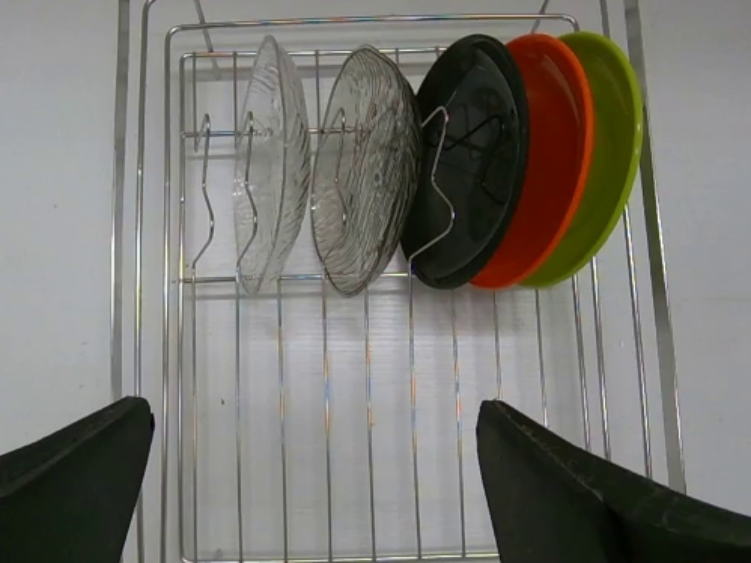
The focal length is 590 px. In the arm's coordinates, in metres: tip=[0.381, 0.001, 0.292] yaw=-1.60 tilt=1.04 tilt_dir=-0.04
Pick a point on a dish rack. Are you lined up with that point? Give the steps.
Dish rack: pixel (315, 506)
Spot straight below the gripper: (319, 428)
Offset right in the picture ≈ -0.002 m
Offset up in the picture ≈ -0.055 m
Picture right, in the arm's axes = (cos(yaw), sin(yaw)) = (cos(-1.60), sin(-1.60)) = (-0.029, -1.000)
Picture up, in the arm's axes = (-sin(yaw), cos(yaw)) = (1.000, -0.029)
Move = offset right * picture right + offset up * picture up = -0.002 * (-0.029, -1.000) + (-0.055) * (1.000, -0.029) = (-0.055, 0.004) m
New position = tip + move = (0.381, 0.001) + (-0.055, 0.004) = (0.326, 0.005) m
Length of the move = sqrt((-0.055)^2 + 0.004^2) = 0.055 m
Lined up (within 0.02 m)? 0.055 >= 0.02, so no
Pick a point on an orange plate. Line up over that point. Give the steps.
Orange plate: pixel (556, 80)
Spot straight below the gripper: (319, 428)
Offset right in the picture ≈ 0.129 m
Offset up in the picture ≈ 0.185 m
Picture right, in the arm's axes = (cos(yaw), sin(yaw)) = (cos(-1.60), sin(-1.60)) = (-0.029, -1.000)
Picture up, in the arm's axes = (-sin(yaw), cos(yaw)) = (1.000, -0.029)
Move = offset right * picture right + offset up * picture up = 0.129 * (-0.029, -1.000) + 0.185 * (1.000, -0.029) = (0.181, -0.134) m
New position = tip + move = (0.381, 0.001) + (0.181, -0.134) = (0.562, -0.133) m
Length of the move = sqrt(0.181^2 + (-0.134)^2) = 0.225 m
Already lined up (within 0.02 m)? 0.225 >= 0.02, so no
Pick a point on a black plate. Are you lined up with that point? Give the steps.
Black plate: pixel (474, 80)
Spot straight below the gripper: (319, 428)
Offset right in the picture ≈ 0.089 m
Offset up in the picture ≈ 0.196 m
Picture right, in the arm's axes = (cos(yaw), sin(yaw)) = (cos(-1.60), sin(-1.60)) = (-0.029, -1.000)
Picture up, in the arm's axes = (-sin(yaw), cos(yaw)) = (1.000, -0.029)
Move = offset right * picture right + offset up * picture up = 0.089 * (-0.029, -1.000) + 0.196 * (1.000, -0.029) = (0.193, -0.095) m
New position = tip + move = (0.381, 0.001) + (0.193, -0.095) = (0.574, -0.094) m
Length of the move = sqrt(0.193^2 + (-0.095)^2) = 0.215 m
Lined up (within 0.02 m)? 0.215 >= 0.02, so no
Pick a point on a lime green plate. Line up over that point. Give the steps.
Lime green plate: pixel (619, 110)
Spot straight below the gripper: (319, 428)
Offset right in the picture ≈ 0.155 m
Offset up in the picture ≈ 0.161 m
Picture right, in the arm's axes = (cos(yaw), sin(yaw)) = (cos(-1.60), sin(-1.60)) = (-0.029, -1.000)
Picture up, in the arm's axes = (-sin(yaw), cos(yaw)) = (1.000, -0.029)
Move = offset right * picture right + offset up * picture up = 0.155 * (-0.029, -1.000) + 0.161 * (1.000, -0.029) = (0.157, -0.160) m
New position = tip + move = (0.381, 0.001) + (0.157, -0.160) = (0.538, -0.159) m
Length of the move = sqrt(0.157^2 + (-0.160)^2) = 0.224 m
Already lined up (within 0.02 m)? 0.224 >= 0.02, so no
